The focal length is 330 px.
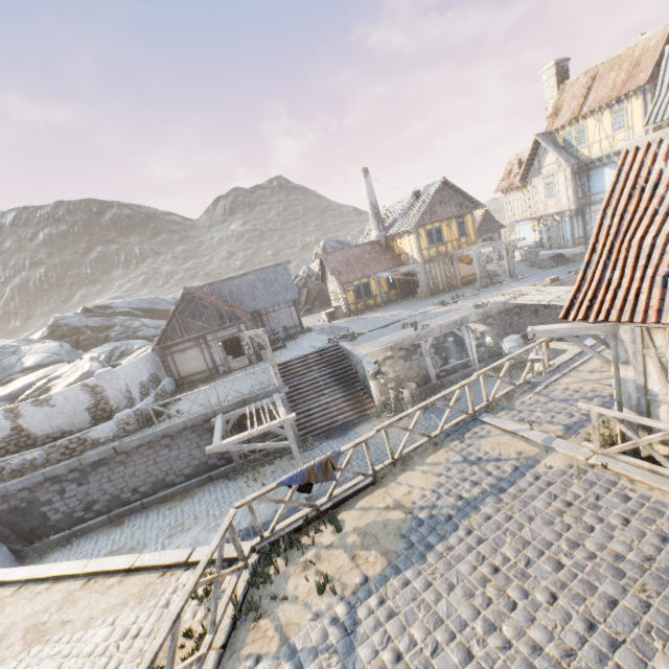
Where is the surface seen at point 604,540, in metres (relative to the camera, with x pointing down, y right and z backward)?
(3.31, 4.33, -5.36)

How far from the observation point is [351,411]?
1858 centimetres

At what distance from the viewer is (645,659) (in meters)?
3.95

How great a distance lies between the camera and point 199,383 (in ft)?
70.1

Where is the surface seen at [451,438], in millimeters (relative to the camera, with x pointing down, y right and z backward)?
(2794, 3130, -8984)

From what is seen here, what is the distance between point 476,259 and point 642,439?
21.5m

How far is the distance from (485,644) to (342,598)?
223 cm

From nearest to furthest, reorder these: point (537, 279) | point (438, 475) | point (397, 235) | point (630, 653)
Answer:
1. point (630, 653)
2. point (438, 475)
3. point (537, 279)
4. point (397, 235)

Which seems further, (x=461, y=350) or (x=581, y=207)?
(x=581, y=207)

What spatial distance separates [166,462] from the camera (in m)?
15.9

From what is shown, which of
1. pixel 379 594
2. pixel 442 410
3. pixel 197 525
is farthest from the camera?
pixel 442 410

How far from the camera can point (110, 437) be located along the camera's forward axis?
1545 centimetres

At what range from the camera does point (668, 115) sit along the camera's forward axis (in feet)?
43.7

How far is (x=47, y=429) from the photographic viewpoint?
15516 mm

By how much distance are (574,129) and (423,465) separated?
27.9 metres

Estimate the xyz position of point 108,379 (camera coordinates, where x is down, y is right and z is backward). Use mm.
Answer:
(2167, -10783, -15938)

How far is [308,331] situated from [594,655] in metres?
24.7

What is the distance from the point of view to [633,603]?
448 cm

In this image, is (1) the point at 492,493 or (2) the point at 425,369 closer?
(1) the point at 492,493

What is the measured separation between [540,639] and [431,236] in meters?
26.8

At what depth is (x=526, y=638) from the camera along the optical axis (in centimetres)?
444

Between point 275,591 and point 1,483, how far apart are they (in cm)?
1588

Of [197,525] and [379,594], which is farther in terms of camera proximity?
[197,525]
